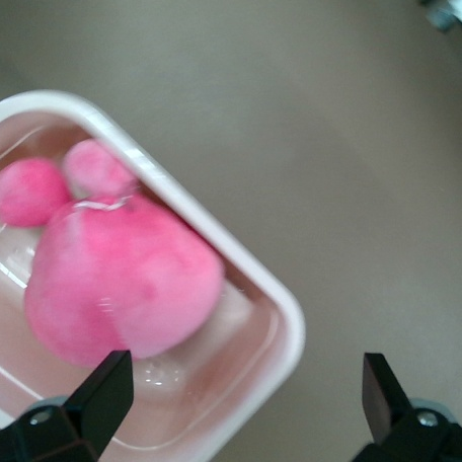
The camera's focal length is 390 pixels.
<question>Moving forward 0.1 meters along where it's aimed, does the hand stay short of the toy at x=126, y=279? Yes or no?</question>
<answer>Yes.</answer>
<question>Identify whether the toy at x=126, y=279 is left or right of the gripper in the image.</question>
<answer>left</answer>
